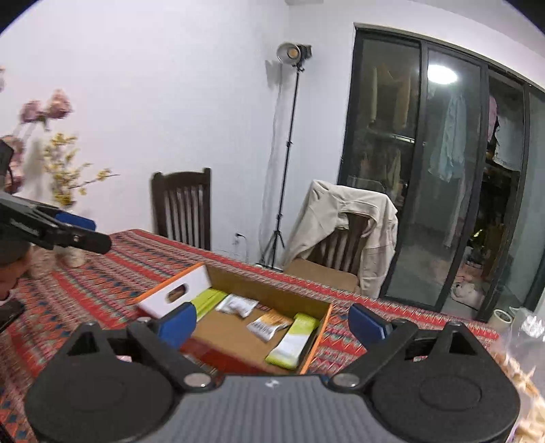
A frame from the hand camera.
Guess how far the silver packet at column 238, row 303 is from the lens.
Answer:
0.55m
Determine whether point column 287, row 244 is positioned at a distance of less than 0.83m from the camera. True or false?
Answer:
false
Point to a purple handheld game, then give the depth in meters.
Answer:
not in this picture
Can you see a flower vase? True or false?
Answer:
true
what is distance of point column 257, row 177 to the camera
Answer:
1.77m
